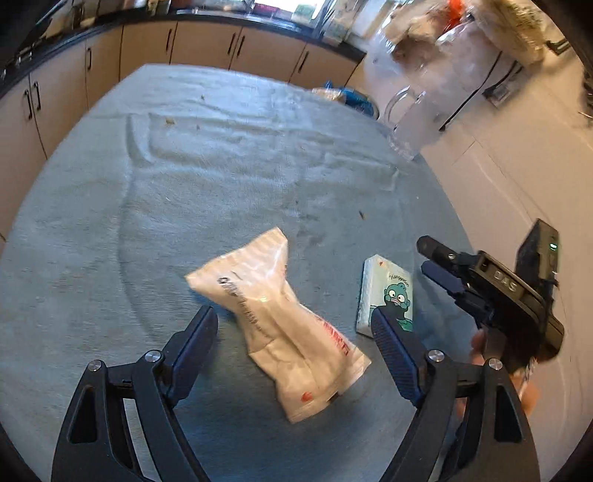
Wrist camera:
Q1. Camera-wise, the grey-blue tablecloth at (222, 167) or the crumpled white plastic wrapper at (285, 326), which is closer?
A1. crumpled white plastic wrapper

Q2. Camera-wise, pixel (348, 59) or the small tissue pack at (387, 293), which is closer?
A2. small tissue pack at (387, 293)

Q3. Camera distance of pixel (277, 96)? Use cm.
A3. 35.3

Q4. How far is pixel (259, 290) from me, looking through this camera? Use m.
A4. 0.131

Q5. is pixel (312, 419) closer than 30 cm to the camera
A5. yep

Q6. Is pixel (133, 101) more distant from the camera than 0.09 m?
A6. yep

